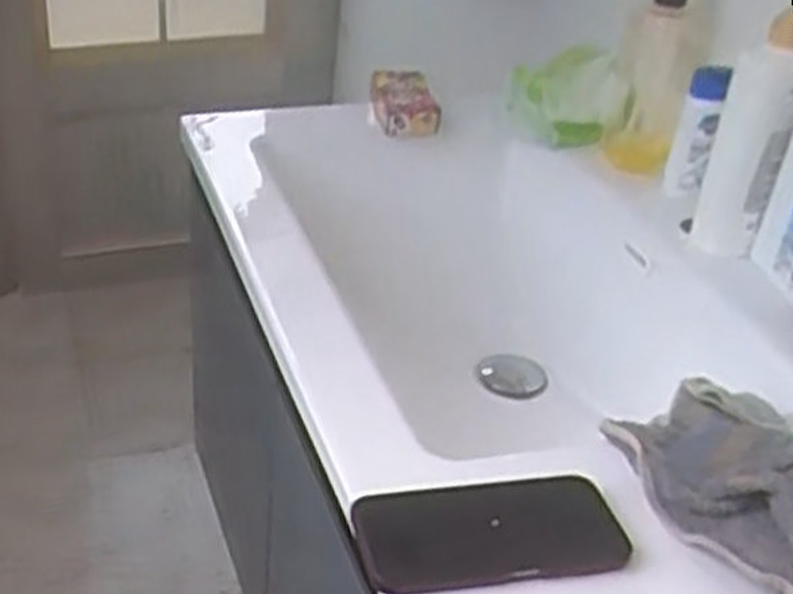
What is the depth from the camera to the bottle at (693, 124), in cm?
93.6
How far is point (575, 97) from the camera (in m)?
1.040
